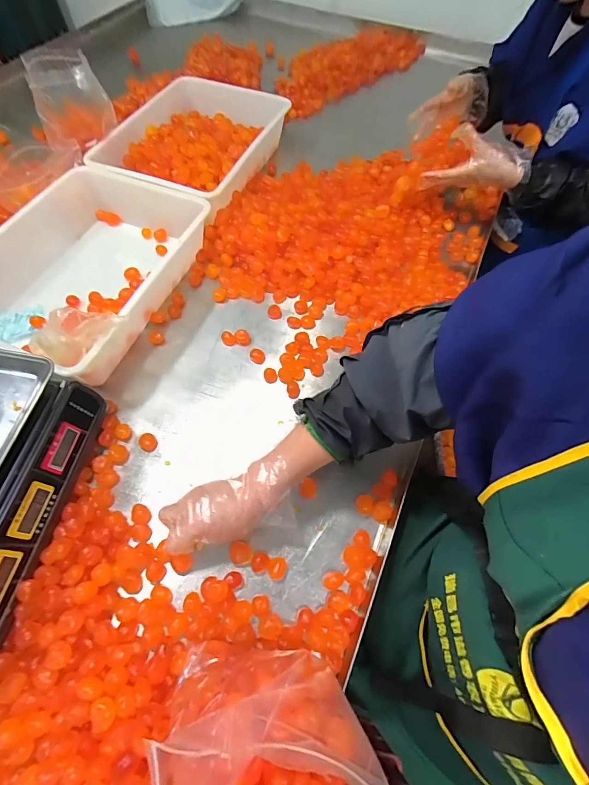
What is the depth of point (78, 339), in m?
0.475
